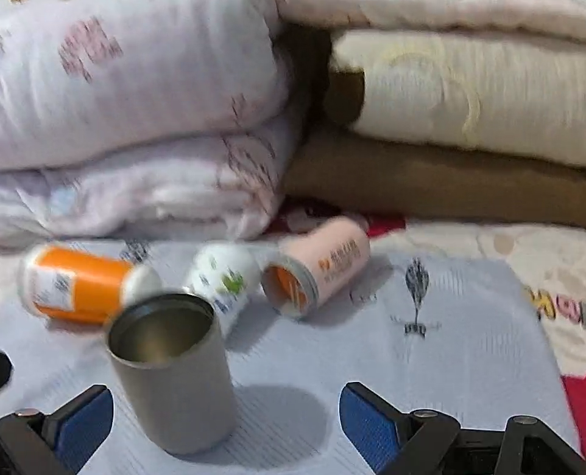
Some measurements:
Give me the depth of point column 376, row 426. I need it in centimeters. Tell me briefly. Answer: Around 10.3 centimeters.
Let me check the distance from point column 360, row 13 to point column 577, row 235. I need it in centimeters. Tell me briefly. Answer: About 40.9 centimeters apart.
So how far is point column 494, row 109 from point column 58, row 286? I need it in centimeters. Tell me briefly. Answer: Somewhere around 53.0 centimeters.
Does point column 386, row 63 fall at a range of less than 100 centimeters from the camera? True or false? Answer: true
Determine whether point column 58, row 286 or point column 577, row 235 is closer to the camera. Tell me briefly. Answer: Closer: point column 58, row 286
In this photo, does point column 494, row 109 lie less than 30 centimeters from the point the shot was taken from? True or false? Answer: false
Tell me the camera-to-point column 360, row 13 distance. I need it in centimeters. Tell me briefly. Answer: Somewhere near 52.0 centimeters.
